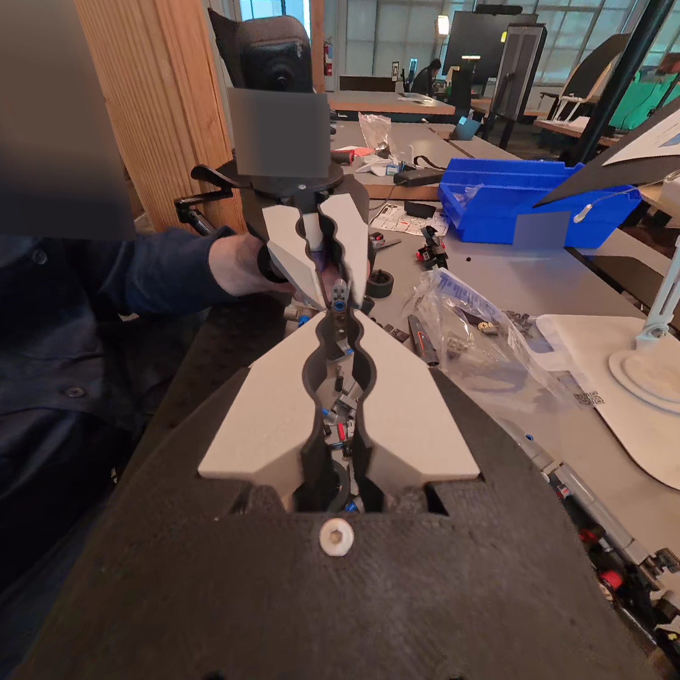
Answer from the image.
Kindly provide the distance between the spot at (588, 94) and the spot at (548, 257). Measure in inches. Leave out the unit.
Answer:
111.4
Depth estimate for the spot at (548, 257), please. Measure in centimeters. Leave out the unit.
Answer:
52.3
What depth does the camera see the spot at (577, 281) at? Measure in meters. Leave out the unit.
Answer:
0.464
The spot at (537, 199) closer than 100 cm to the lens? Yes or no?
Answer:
Yes
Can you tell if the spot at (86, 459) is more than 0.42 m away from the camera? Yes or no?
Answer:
No
